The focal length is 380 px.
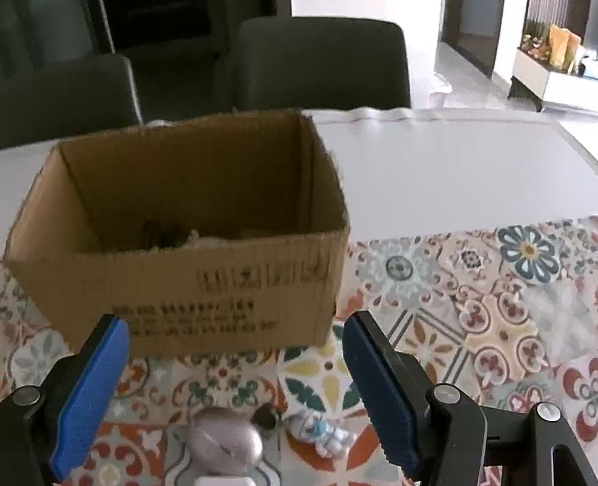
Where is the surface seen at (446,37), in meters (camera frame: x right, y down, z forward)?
(1.527, -1.946, 3.147)

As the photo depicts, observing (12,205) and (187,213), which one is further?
(12,205)

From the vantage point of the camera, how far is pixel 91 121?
60.6cm

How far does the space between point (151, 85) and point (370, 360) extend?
2624 mm

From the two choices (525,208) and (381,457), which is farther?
(525,208)

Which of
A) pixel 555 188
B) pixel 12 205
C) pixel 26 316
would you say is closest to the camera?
pixel 26 316

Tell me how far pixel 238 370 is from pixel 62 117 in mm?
599

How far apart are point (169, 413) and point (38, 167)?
486 millimetres

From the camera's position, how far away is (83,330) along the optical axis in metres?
0.268

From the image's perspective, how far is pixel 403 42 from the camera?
0.706m

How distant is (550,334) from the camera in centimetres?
33.6

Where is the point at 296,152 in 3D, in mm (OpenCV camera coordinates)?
(-1, -82, 342)

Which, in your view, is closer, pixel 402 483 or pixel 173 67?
pixel 402 483

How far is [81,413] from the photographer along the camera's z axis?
0.072m

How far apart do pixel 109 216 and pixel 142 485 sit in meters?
0.267

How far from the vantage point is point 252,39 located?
0.694 metres

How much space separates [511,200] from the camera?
1.555ft

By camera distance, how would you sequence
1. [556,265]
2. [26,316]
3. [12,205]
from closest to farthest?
[26,316], [556,265], [12,205]

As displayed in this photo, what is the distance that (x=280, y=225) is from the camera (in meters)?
0.411

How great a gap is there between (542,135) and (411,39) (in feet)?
3.104

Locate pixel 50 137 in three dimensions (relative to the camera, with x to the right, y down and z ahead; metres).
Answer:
(-0.481, -0.206, 0.609)

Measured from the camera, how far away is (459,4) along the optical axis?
2.889 m

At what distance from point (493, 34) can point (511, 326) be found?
11.052ft
